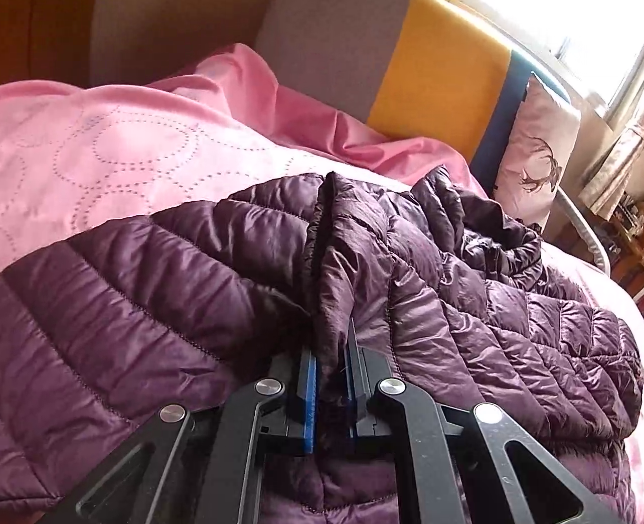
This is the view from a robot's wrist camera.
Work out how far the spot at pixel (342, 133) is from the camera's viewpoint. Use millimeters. Close to 760 millimeters.
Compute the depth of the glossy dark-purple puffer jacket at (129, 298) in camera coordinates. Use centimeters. About 13.9 centimeters from the camera.
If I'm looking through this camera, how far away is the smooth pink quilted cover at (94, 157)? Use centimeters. I'd say 21.9 centimeters.
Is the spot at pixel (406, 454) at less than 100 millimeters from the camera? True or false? true
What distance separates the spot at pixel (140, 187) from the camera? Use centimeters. Looks like 21.4 centimeters.
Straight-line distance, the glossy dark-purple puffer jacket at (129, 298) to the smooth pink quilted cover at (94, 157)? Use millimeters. Around 178 millimeters, point to point.
